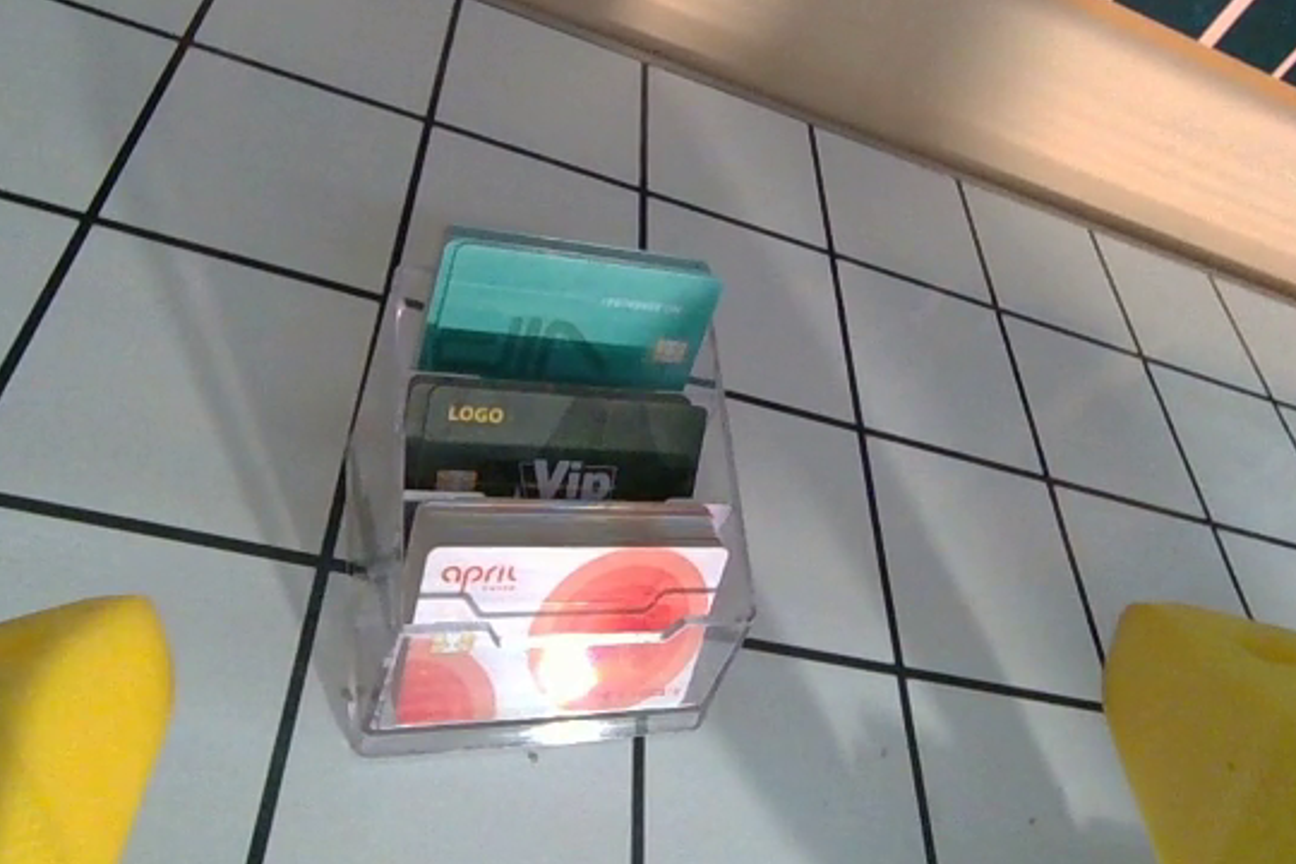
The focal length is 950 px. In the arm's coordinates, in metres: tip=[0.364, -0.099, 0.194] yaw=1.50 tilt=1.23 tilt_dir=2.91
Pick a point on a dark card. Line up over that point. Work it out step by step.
Dark card: at (558, 445)
Where the gripper would land: below the picture
Offset right in the picture ≈ 0.037 m
Offset up in the picture ≈ 0.114 m
Picture right, in the arm's axes = (cos(yaw), sin(yaw)) = (cos(1.50), sin(1.50)) = (0.071, 0.997)
Picture up, in the arm's axes = (-sin(yaw), cos(yaw)) = (-0.997, 0.071)
Move = offset right · picture right + offset up · picture up = 0.037 · (0.071, 0.997) + 0.114 · (-0.997, 0.071) = (-0.111, 0.045) m
Goal = tip + move = (0.364, -0.099) + (-0.111, 0.045) = (0.253, -0.054) m
Distance to move = √((-0.111)² + 0.045²) = 0.120 m
Lined up already (within 0.02 m)? 0.120 ≥ 0.02, so no
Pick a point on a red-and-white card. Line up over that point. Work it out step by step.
Red-and-white card: at (558, 622)
Where the gripper would land: below the picture
Offset right in the picture ≈ 0.046 m
Offset up in the picture ≈ 0.069 m
Picture right, in the arm's axes = (cos(yaw), sin(yaw)) = (cos(1.50), sin(1.50)) = (0.071, 0.997)
Picture up, in the arm's axes = (-sin(yaw), cos(yaw)) = (-0.997, 0.071)
Move = offset right · picture right + offset up · picture up = 0.046 · (0.071, 0.997) + 0.069 · (-0.997, 0.071) = (-0.066, 0.051) m
Goal = tip + move = (0.364, -0.099) + (-0.066, 0.051) = (0.298, -0.048) m
Distance to move = √((-0.066)² + 0.051²) = 0.083 m
Lined up already (within 0.02 m)? 0.083 ≥ 0.02, so no
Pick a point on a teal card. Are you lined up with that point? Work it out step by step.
Teal card: at (567, 334)
Where the gripper would land: below the picture
Offset right in the picture ≈ 0.036 m
Offset up in the picture ≈ 0.149 m
Picture right, in the arm's axes = (cos(yaw), sin(yaw)) = (cos(1.50), sin(1.50)) = (0.071, 0.997)
Picture up, in the arm's axes = (-sin(yaw), cos(yaw)) = (-0.997, 0.071)
Move = offset right · picture right + offset up · picture up = 0.036 · (0.071, 0.997) + 0.149 · (-0.997, 0.071) = (-0.146, 0.046) m
Goal = tip + move = (0.364, -0.099) + (-0.146, 0.046) = (0.218, -0.053) m
Distance to move = √((-0.146)² + 0.046²) = 0.153 m
Lined up (within 0.02 m)? 0.153 ≥ 0.02, so no
